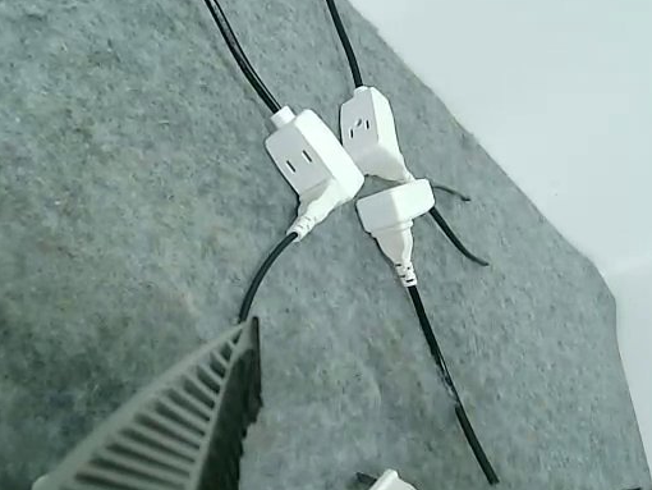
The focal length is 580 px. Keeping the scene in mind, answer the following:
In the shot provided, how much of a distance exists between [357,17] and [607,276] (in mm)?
508

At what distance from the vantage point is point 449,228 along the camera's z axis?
1.376ft

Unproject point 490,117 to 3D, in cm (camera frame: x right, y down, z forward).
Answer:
(15.5, -12.1, 54.6)

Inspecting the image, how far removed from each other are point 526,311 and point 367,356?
25.7 cm

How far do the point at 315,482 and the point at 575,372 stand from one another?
1.288 feet

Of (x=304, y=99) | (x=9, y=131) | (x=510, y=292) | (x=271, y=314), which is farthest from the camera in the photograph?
(x=510, y=292)

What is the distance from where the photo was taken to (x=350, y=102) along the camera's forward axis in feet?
1.208

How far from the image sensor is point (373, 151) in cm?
34.4

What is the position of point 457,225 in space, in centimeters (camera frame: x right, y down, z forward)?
(10.4, -1.5, 45.8)

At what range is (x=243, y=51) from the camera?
28.4cm

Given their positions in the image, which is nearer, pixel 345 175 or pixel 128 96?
pixel 128 96

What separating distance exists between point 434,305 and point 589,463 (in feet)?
0.781

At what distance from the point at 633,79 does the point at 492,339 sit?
27.2 centimetres

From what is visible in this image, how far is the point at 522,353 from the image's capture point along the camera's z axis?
1.533 feet

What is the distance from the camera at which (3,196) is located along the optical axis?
0.592 feet

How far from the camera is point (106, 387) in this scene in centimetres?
18.5

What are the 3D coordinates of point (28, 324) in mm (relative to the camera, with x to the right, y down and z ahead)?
(-89, 24, 173)

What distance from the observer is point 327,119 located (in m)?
0.360

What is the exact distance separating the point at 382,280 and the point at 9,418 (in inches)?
8.69

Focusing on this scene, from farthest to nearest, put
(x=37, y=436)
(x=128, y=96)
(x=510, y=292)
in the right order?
(x=510, y=292) → (x=128, y=96) → (x=37, y=436)

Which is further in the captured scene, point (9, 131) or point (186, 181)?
point (186, 181)

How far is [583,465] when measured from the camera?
0.480 m

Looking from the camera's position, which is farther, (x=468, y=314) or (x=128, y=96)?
(x=468, y=314)
